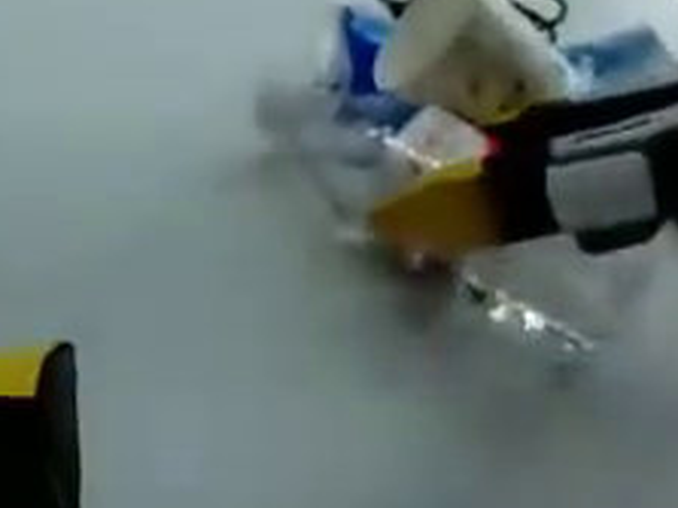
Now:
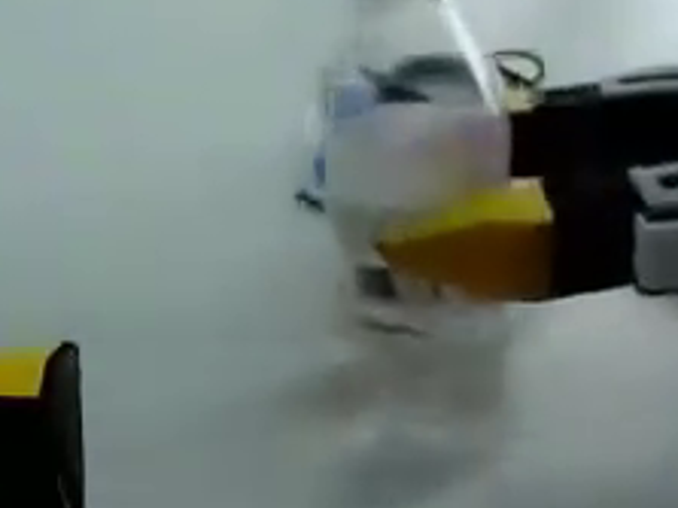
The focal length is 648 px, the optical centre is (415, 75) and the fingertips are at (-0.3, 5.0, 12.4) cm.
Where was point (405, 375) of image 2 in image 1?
[403, 325]
